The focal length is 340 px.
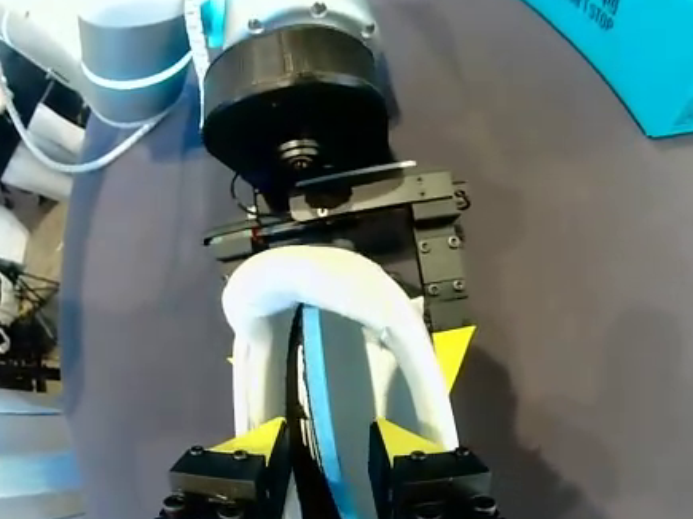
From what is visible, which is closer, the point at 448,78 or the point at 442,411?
the point at 442,411

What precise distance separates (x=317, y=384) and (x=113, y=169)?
0.399m

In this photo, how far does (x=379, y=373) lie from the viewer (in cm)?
12.7

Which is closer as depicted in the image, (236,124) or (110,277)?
(236,124)

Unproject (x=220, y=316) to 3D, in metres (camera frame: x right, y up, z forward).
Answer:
(-0.091, -0.040, 0.229)

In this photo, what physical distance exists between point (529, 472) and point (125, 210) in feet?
1.375

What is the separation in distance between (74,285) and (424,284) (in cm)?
38.8

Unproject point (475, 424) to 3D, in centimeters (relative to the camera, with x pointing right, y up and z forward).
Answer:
(7.5, -9.2, 16.5)

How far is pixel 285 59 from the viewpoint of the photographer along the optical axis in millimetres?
88

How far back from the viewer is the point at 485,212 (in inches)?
7.88

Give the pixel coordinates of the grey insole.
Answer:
(333, 384)

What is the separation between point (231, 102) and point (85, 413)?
1.155 ft

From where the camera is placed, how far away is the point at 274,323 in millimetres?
117

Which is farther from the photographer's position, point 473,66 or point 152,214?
point 152,214

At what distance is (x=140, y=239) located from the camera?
0.280 meters

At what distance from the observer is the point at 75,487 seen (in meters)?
0.370

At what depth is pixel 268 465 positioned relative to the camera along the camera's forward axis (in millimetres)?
80

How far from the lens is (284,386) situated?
121 mm
